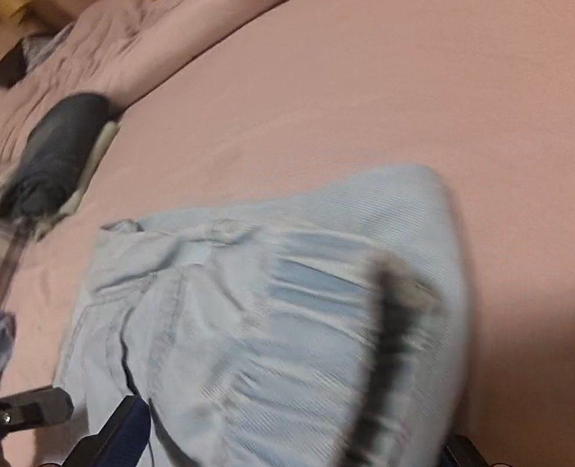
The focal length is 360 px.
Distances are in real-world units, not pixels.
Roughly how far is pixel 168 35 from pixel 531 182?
0.487 m

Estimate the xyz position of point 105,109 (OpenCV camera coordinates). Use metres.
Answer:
(-0.266, -0.197, 0.470)

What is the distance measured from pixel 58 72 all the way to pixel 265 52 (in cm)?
72.0

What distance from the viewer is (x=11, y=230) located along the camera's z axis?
508 millimetres

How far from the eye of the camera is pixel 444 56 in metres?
0.156

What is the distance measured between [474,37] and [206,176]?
184mm

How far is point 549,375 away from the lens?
0.077 metres

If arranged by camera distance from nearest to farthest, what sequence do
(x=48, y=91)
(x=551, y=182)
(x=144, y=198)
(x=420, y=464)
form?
1. (x=420, y=464)
2. (x=551, y=182)
3. (x=144, y=198)
4. (x=48, y=91)

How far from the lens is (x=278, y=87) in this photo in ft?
0.787

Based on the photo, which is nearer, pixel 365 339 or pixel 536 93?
pixel 365 339

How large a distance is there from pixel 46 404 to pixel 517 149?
0.784 feet

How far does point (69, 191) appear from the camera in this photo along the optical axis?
0.406 metres

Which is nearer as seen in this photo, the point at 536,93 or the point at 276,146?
the point at 536,93

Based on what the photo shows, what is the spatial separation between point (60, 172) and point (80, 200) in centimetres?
5.1

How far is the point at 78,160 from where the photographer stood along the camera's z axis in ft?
1.353

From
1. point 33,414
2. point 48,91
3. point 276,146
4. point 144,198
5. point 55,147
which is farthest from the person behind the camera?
point 48,91

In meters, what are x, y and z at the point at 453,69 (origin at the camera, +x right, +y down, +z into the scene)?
(0.079, -0.082, 0.147)

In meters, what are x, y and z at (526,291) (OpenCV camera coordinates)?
(0.074, 0.014, 0.092)

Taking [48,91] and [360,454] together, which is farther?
[48,91]

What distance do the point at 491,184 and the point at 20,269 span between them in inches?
26.19

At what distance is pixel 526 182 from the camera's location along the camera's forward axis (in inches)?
4.21

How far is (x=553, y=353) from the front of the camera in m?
0.079

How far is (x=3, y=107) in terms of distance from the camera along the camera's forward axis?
24.51 inches
